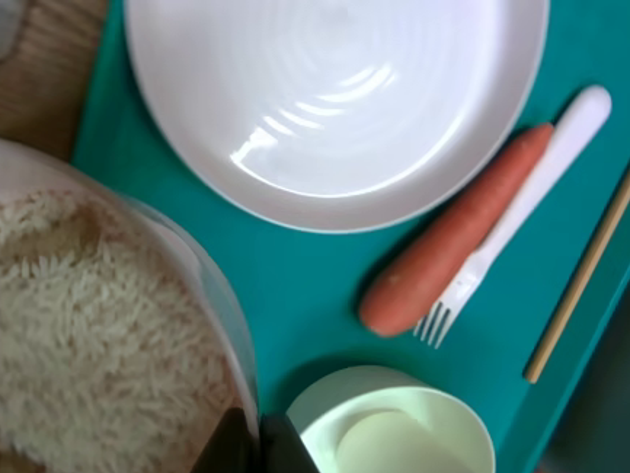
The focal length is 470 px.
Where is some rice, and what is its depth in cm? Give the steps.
Location: (61, 332)
Edges: (2, 449), (148, 239)
Apparent size = sqrt((148 - 2)^2 + (449 - 239)^2) = 256 px
True size ≈ 6.1 cm
Depth = focal length * true size / apparent size = 470 * 6.1 / 256 = 11.2 cm
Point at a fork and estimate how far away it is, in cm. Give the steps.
Location: (585, 115)
Edges: (420, 339), (604, 90)
Apparent size = sqrt((604 - 420)^2 + (339 - 90)^2) = 310 px
True size ≈ 15.8 cm
Depth = focal length * true size / apparent size = 470 * 15.8 / 310 = 24.0 cm
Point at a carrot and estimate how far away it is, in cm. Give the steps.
Location: (405, 291)
Edges: (369, 328), (545, 150)
Apparent size = sqrt((545 - 369)^2 + (328 - 150)^2) = 250 px
True size ≈ 12.4 cm
Depth = focal length * true size / apparent size = 470 * 12.4 / 250 = 23.3 cm
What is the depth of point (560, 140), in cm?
23.8
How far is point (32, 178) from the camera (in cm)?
10.7
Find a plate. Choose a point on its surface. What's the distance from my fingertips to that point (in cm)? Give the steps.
Where the fingertips would meet: at (251, 431), depth ≈ 9.5 cm
Plate: at (336, 104), depth ≈ 22.7 cm
Ahead = object depth - fingertip depth = 22.7 - 9.5 = 13.2 cm
Right of the fingertips ≈ 4.0 cm
Down from the fingertips ≈ -11.0 cm
Total distance = sqrt(ahead^2 + right^2 + down^2) = sqrt(13.2^2 + 4.0^2 + (-11.0)^2) = 17.6 cm
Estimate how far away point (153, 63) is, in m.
0.205
